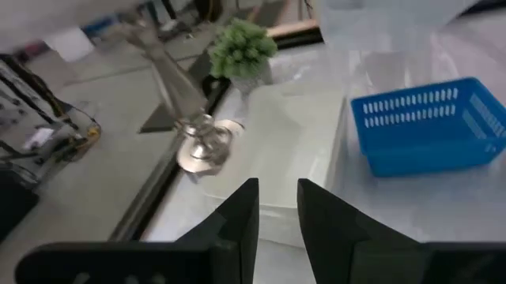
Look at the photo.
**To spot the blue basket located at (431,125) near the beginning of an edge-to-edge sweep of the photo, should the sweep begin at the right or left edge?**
right

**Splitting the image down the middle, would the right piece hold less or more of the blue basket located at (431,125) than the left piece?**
more

